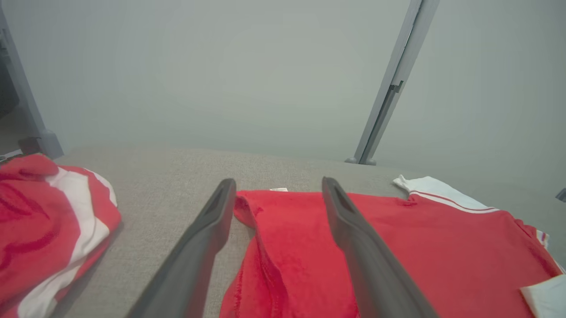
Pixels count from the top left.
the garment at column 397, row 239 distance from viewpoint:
259 mm
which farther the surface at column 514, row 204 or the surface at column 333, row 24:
The surface at column 333, row 24
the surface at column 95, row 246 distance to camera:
184 mm
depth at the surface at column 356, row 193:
334 mm
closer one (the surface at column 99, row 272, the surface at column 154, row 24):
The surface at column 99, row 272
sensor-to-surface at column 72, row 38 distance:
501 mm
